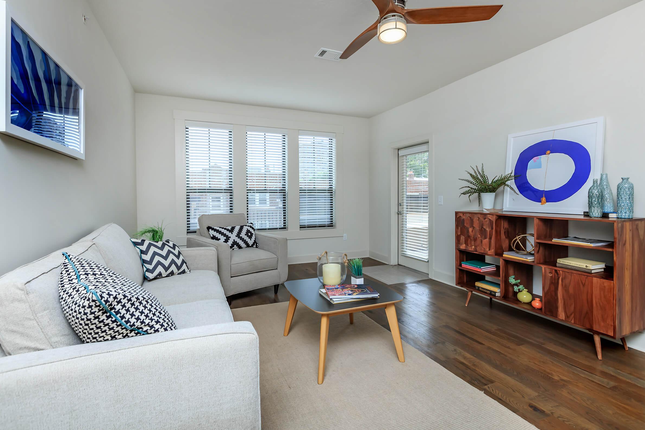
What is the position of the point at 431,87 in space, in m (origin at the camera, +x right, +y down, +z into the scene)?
(1.41, -1.64, 4.12)

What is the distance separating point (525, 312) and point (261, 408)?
267 cm

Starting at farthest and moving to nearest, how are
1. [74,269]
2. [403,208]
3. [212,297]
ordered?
[403,208] > [212,297] > [74,269]

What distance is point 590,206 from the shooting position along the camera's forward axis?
2422mm

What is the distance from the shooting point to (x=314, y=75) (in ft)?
12.1

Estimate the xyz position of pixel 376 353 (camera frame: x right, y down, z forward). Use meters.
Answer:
(0.39, 0.98, 2.27)

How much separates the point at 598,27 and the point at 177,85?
14.1 feet

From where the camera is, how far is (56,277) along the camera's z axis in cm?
119

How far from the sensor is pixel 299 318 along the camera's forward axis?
292cm

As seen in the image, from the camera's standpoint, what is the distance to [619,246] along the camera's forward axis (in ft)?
6.96

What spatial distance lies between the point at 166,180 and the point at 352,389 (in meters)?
3.85

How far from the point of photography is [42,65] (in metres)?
1.56

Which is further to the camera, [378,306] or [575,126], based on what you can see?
[575,126]

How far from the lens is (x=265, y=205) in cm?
511

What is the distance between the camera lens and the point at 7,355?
991 millimetres

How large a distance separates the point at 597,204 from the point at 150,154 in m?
4.91

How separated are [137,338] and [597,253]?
3.24 meters

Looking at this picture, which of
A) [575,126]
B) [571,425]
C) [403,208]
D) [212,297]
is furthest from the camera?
[403,208]

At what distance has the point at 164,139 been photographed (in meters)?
4.45

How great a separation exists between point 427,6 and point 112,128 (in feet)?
9.80

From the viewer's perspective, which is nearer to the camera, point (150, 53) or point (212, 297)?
point (212, 297)

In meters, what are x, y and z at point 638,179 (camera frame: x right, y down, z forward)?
(2.33, -0.26, 2.36)

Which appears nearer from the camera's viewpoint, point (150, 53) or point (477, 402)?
point (477, 402)
